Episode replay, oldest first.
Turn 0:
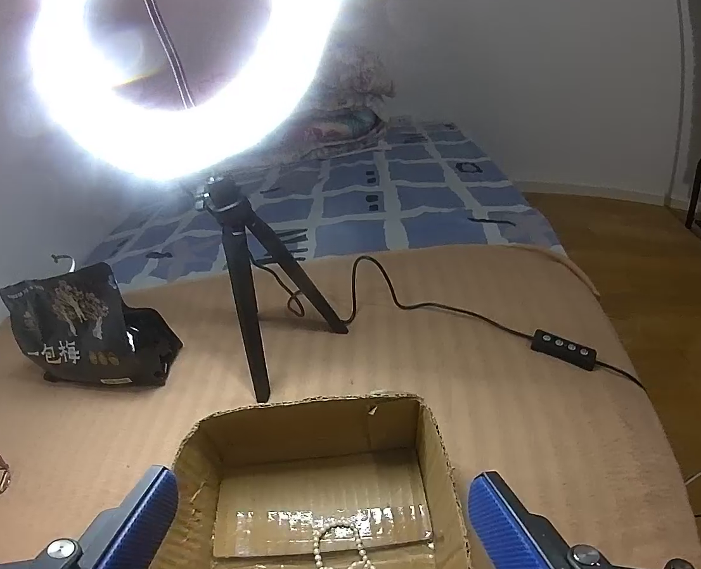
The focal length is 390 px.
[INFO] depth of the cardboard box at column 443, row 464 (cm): 20.3
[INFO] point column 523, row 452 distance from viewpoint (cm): 26.4
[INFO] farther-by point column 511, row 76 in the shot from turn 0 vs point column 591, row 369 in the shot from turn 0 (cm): 98.1
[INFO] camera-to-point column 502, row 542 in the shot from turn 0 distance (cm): 7.9
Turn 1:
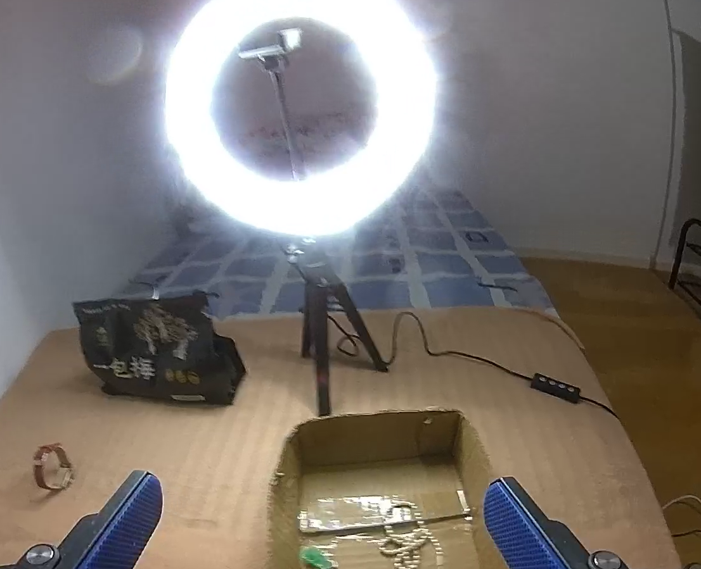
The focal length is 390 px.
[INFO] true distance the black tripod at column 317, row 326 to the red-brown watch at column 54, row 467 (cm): 39.2
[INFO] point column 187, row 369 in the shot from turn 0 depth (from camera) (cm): 39.2
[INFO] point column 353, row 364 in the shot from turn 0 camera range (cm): 37.0
